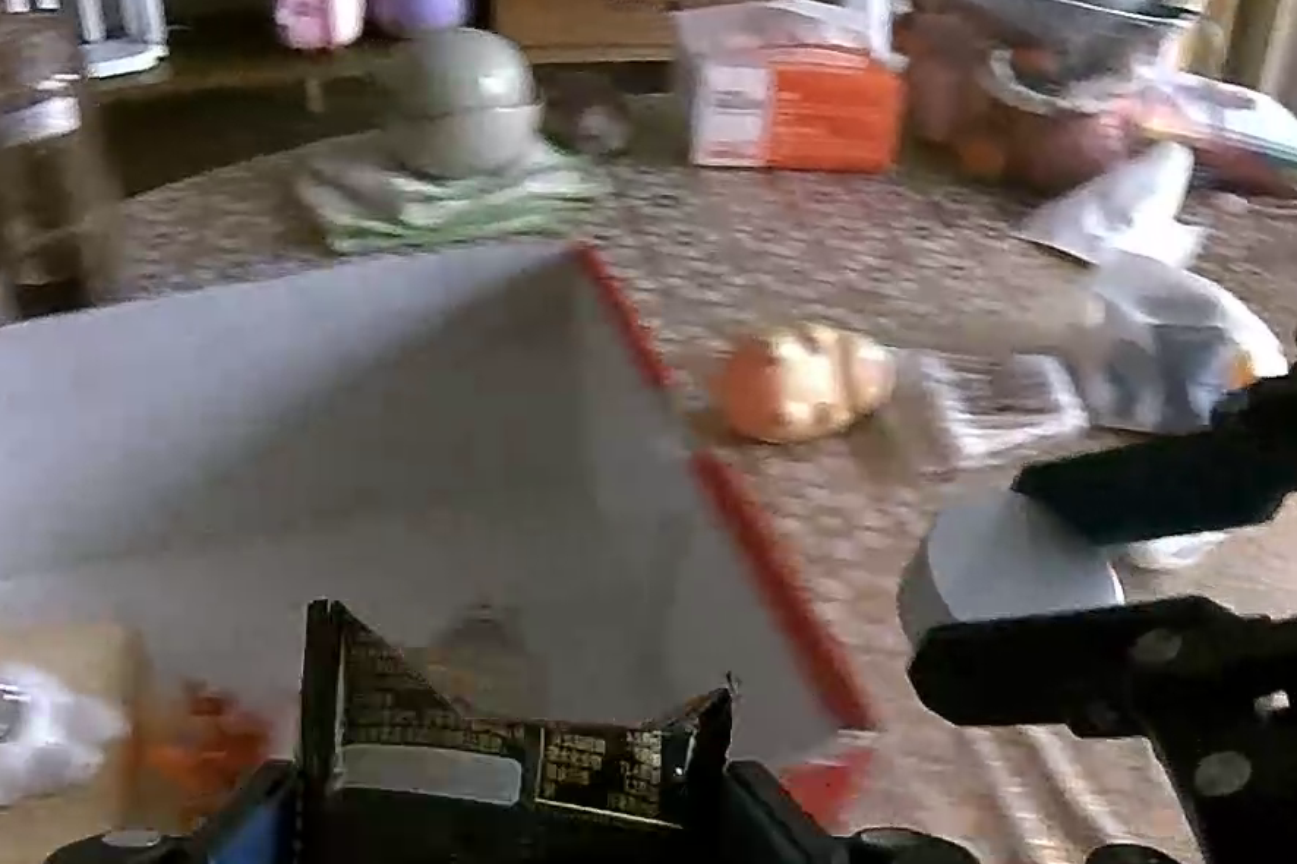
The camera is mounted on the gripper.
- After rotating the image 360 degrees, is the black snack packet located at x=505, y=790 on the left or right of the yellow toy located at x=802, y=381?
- Left.
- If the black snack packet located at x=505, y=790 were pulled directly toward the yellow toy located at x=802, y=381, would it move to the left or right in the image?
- Right.
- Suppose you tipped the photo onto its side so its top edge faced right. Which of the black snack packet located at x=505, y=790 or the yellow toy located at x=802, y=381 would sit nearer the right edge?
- The yellow toy.
